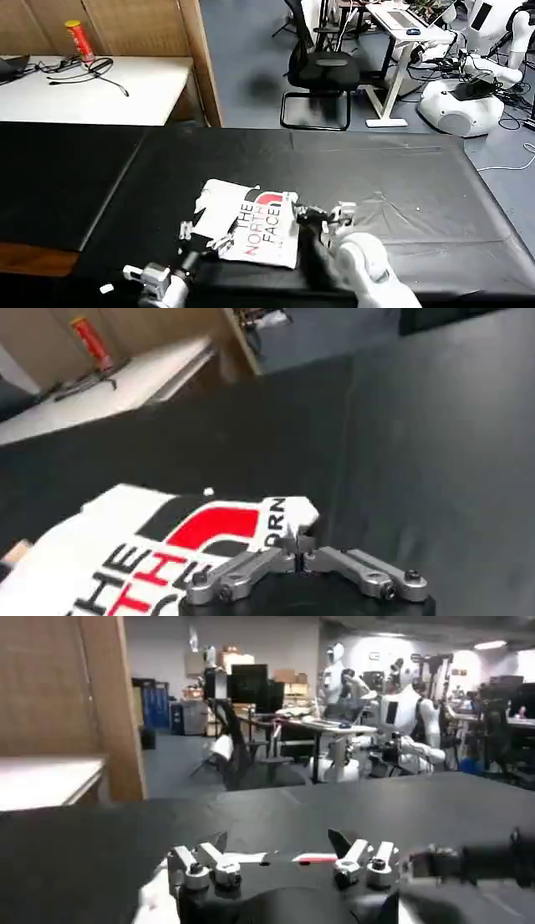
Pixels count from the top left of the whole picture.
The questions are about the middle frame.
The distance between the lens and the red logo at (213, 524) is 25 centimetres.
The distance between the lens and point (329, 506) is 24 centimetres.
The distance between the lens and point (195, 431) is 47 centimetres.
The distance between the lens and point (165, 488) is 37 centimetres.
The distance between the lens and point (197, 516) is 27 centimetres.
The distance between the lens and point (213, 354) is 116 centimetres.
